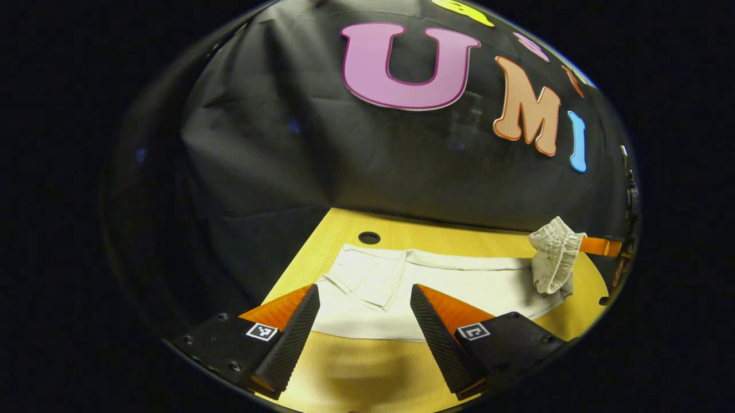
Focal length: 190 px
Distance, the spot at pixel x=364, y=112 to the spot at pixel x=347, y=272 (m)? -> 0.384 metres
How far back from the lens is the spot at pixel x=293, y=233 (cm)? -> 51.8 centimetres
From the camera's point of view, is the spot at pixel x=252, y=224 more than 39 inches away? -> no
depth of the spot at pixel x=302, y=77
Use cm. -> 30.6 centimetres
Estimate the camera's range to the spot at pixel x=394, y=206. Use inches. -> 20.0 inches
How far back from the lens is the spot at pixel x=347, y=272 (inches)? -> 12.5 inches
